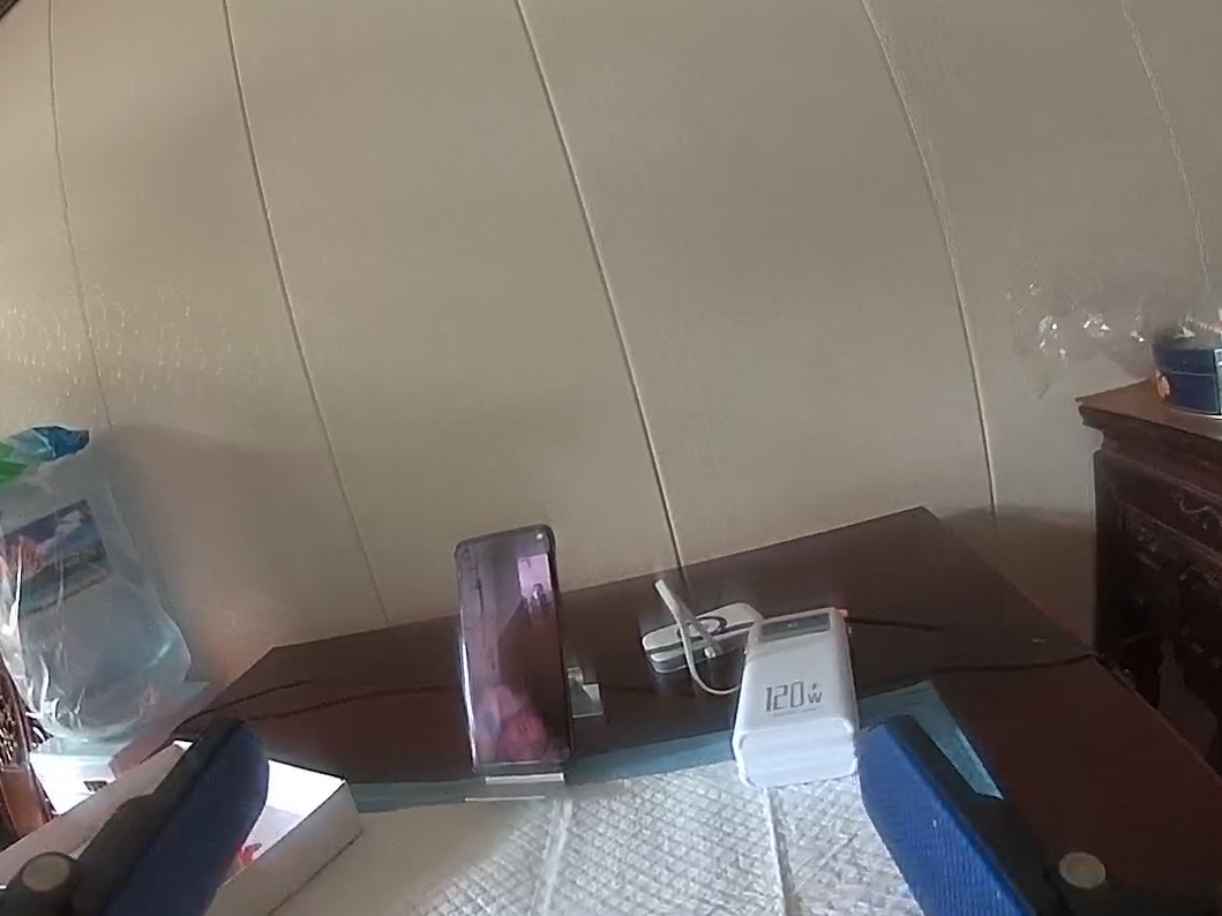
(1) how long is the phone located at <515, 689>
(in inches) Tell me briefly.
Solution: Taking its longest dimension, the phone located at <515, 689> measures about 6.1 in.
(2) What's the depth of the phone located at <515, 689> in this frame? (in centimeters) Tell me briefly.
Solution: The camera sees the phone located at <515, 689> at a depth of 44.4 cm.
